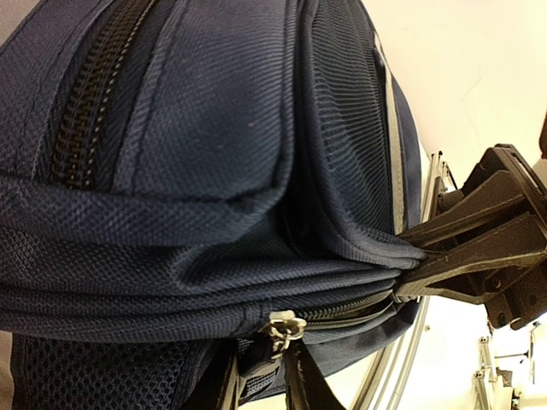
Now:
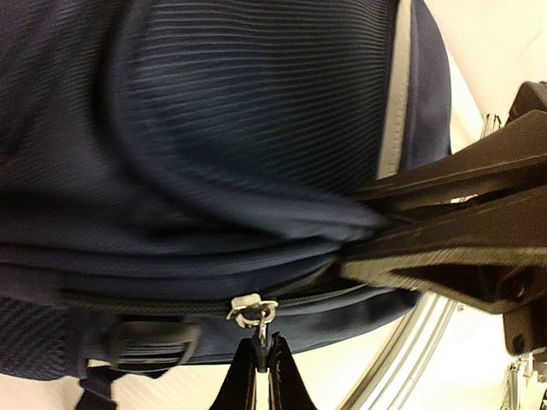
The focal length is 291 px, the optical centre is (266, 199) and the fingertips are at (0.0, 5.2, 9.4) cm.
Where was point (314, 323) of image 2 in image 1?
[356, 342]
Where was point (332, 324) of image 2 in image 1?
[366, 342]
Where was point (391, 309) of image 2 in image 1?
[398, 327]
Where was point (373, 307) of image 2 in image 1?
[387, 327]
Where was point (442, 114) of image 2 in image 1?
[417, 170]
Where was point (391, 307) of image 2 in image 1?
[398, 326]
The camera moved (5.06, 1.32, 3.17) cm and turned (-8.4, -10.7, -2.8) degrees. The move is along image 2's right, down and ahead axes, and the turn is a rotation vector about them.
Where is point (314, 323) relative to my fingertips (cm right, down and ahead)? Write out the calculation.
Same point in image 1: (356, 342)
Lens distortion: too large to triangulate
Depth by eye ≈ 10.9 cm
Right of the camera ≈ 2.0 cm
Down from the camera ≈ 5.0 cm
Offset = (right, down, depth) - fingertips = (2.0, 5.0, 10.9) - (0.0, 5.2, 9.4) = (2.0, -0.2, 1.5) cm
If I closed now, would that point be between the fingertips? maybe
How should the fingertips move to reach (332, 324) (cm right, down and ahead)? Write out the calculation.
Same point in image 1: (366, 342)
Lens distortion: too large to triangulate
Depth by eye ≈ 11.2 cm
Right of the camera ≈ 2.8 cm
Down from the camera ≈ 5.2 cm
Offset = (right, down, depth) - fingertips = (2.8, 5.2, 11.2) - (0.0, 5.2, 9.4) = (2.8, 0.0, 1.8) cm
If I closed now, would that point be between the fingertips? no
